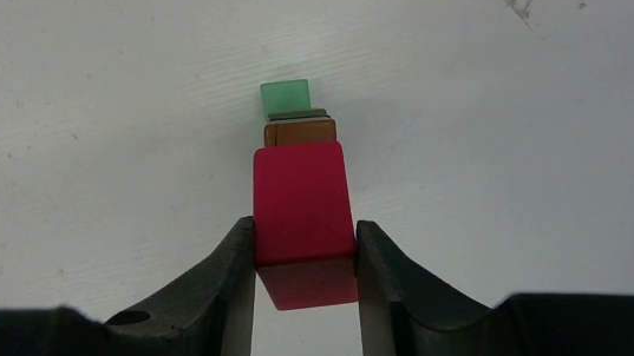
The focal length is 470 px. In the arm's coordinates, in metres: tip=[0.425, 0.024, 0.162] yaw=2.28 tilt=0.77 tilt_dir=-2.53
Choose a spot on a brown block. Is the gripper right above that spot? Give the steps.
Brown block: pixel (300, 130)
Where the gripper would land: (310, 218)
Gap right in the image ≈ -0.001 m
Gap up in the image ≈ 0.027 m
Image right, in the arm's axes = (cos(yaw), sin(yaw)) = (cos(2.28), sin(2.28)) = (-0.651, 0.759)
Image up, in the arm's axes = (-sin(yaw), cos(yaw)) = (-0.759, -0.651)
Move = gap right × image right + gap up × image up = -0.001 × (-0.651, 0.759) + 0.027 × (-0.759, -0.651) = (-0.020, -0.018) m
Goal = tip + move = (0.425, 0.024) + (-0.020, -0.018) = (0.405, 0.006) m
Length of the move = √((-0.020)² + (-0.018)²) = 0.027 m
Lined up (within 0.02 m)? 0.027 ≥ 0.02, so no
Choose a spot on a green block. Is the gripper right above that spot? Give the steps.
Green block: pixel (286, 96)
Where the gripper would land: (310, 218)
Gap right in the image ≈ -0.003 m
Gap up in the image ≈ 0.044 m
Image right, in the arm's axes = (cos(yaw), sin(yaw)) = (cos(2.28), sin(2.28)) = (-0.651, 0.759)
Image up, in the arm's axes = (-sin(yaw), cos(yaw)) = (-0.759, -0.651)
Move = gap right × image right + gap up × image up = -0.003 × (-0.651, 0.759) + 0.044 × (-0.759, -0.651) = (-0.031, -0.031) m
Goal = tip + move = (0.425, 0.024) + (-0.031, -0.031) = (0.394, -0.007) m
Length of the move = √((-0.031)² + (-0.031)²) = 0.044 m
Lined up (within 0.02 m)? 0.044 ≥ 0.02, so no
